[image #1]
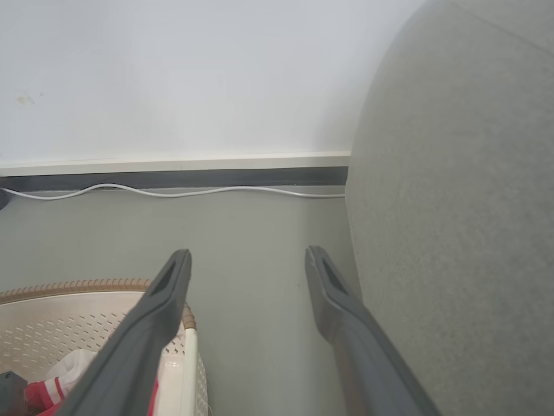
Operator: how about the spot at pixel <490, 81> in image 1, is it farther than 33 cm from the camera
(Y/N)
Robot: N
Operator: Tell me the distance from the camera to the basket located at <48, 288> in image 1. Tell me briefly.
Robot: 25.7 cm.
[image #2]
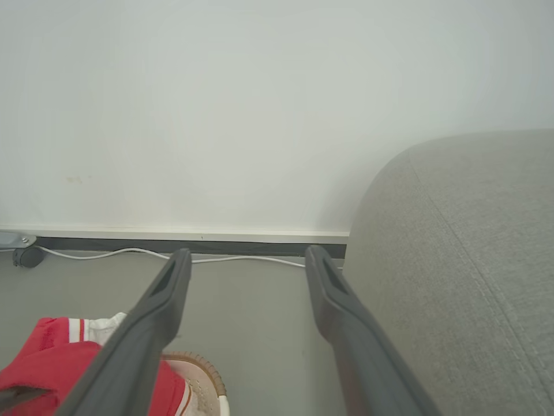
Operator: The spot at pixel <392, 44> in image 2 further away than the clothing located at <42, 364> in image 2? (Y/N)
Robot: Y
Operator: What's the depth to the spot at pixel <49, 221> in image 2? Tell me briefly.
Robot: 66.2 cm, roughly.
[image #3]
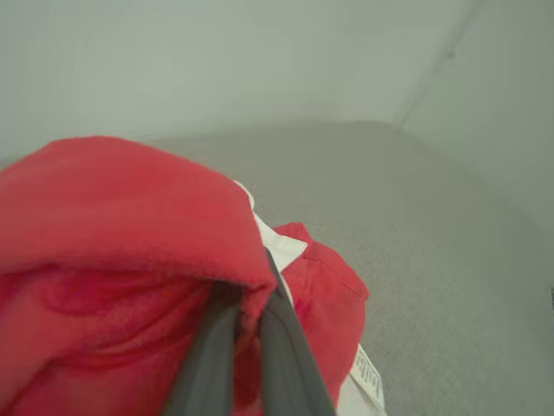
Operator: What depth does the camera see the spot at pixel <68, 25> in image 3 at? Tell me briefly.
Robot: 30.4 cm, roughly.
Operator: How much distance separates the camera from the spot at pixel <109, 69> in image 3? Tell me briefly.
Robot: Estimated at 36.7 cm.
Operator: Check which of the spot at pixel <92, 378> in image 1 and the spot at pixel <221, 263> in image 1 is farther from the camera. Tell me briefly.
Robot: The spot at pixel <221, 263> in image 1 lies farther out.
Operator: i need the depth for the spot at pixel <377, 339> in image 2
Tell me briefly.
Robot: Roughly 6.8 cm.
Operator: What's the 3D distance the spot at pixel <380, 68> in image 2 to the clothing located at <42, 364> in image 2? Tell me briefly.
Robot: 52.3 cm
